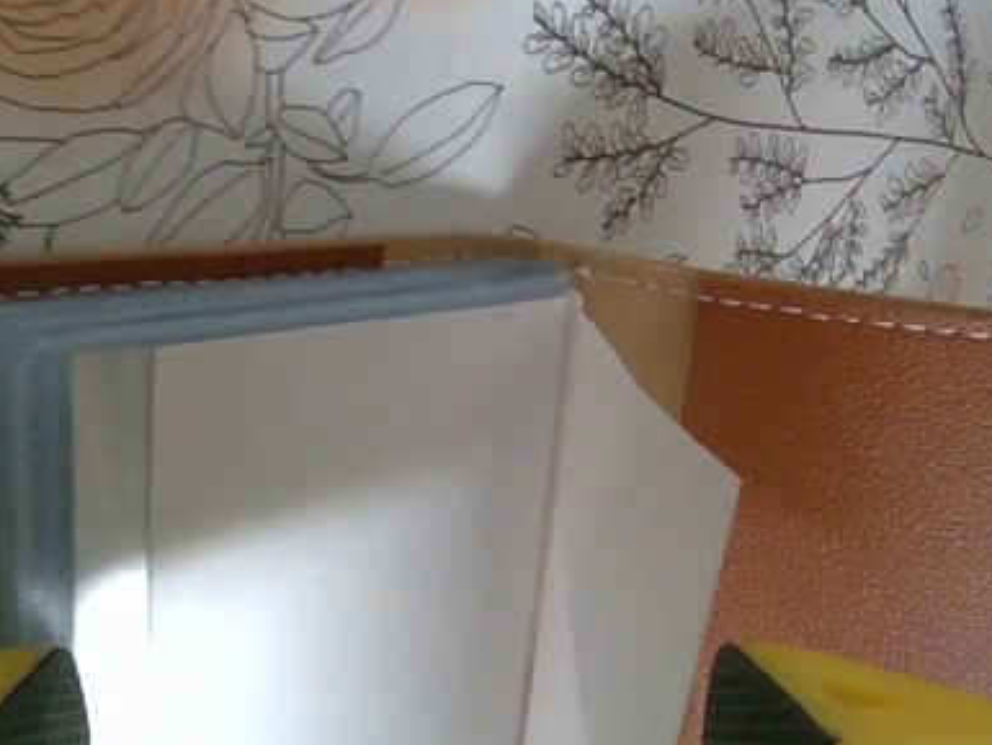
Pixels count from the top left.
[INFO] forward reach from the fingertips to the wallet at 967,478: 0.021 m
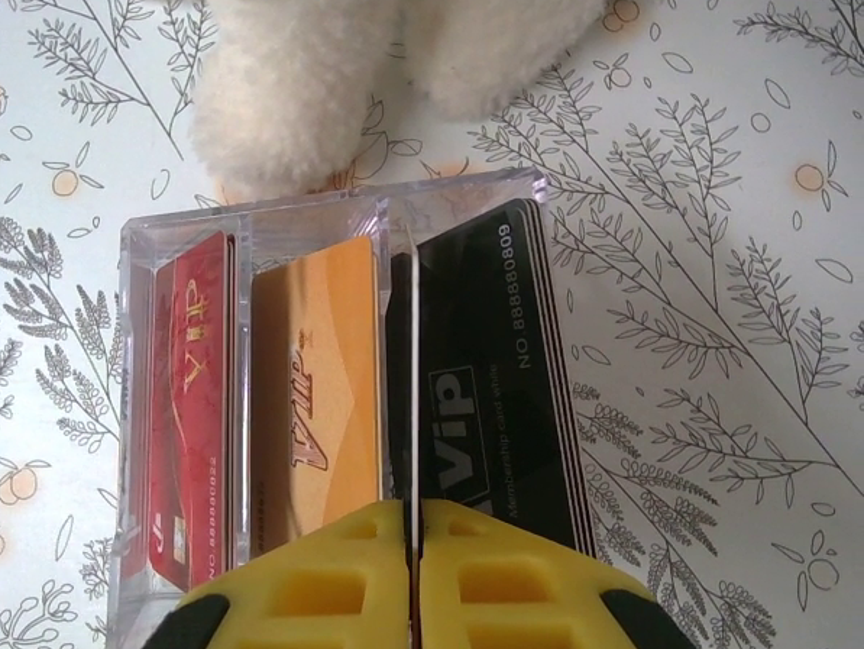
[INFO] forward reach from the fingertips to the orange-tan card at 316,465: 0.030 m
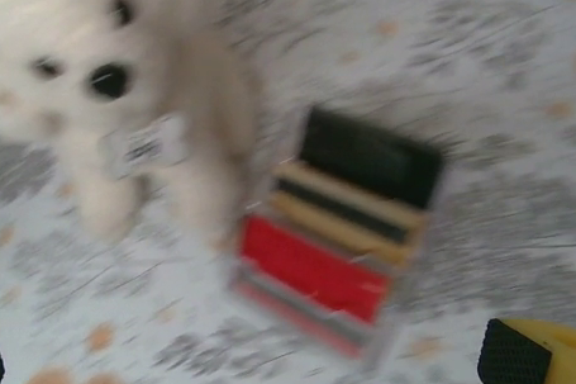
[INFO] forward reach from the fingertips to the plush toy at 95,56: 0.151 m
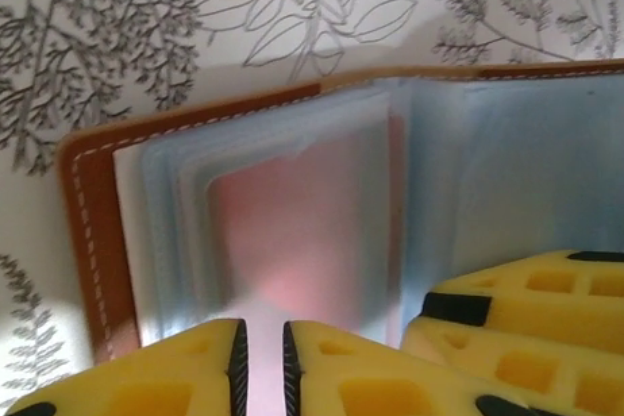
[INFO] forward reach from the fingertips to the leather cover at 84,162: 0.012 m
